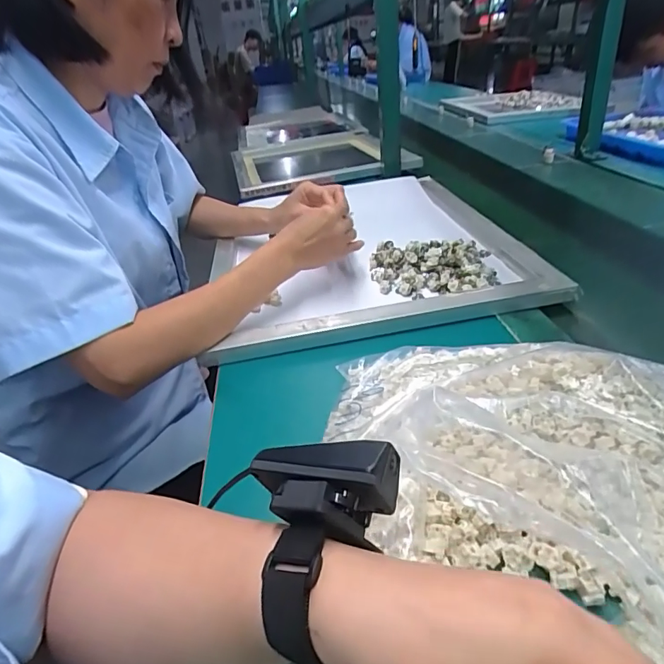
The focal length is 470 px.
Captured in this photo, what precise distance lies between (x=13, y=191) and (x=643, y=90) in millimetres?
1546

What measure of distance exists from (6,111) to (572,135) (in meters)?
1.189

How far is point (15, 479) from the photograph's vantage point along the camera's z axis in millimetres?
278

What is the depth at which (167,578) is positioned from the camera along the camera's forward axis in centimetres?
23.3

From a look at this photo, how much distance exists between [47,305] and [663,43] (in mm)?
1396

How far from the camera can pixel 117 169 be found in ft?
1.911

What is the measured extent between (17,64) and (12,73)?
1.0cm

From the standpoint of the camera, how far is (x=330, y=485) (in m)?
0.214

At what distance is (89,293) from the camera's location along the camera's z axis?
0.432 m

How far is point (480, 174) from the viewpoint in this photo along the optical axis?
3.415 feet

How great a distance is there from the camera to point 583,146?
3.309 ft

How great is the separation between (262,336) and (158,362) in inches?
4.20

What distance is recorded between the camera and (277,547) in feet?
0.689

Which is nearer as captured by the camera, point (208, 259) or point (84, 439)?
point (84, 439)

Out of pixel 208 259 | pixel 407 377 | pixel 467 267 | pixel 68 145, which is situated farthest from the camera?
pixel 208 259

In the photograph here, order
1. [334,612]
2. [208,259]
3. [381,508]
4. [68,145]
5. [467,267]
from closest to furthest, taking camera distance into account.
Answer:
[334,612]
[381,508]
[68,145]
[467,267]
[208,259]

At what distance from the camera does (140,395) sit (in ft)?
2.106

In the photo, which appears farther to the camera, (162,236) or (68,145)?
(162,236)

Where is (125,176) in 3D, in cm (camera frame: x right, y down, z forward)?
(-26.1, -19.6, 59.9)

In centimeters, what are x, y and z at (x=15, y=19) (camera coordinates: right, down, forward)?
(-30.1, -29.7, 45.1)

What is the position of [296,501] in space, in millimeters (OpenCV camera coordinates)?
(-16, 77, 214)

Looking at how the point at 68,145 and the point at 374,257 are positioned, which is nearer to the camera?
the point at 68,145

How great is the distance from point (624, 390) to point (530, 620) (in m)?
0.218
